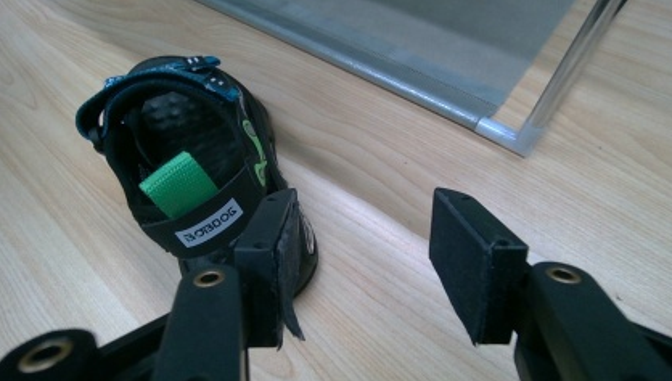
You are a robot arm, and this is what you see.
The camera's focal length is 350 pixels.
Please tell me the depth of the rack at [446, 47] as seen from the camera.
27.0 centimeters
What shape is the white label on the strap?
Rectangular
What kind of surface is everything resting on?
It's a light surface with a wood-grain look.
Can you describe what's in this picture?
A black sandal with blue and green details sits near a frame with silver metal tubing and grey material, with the black jaws of a gripper in the foreground.
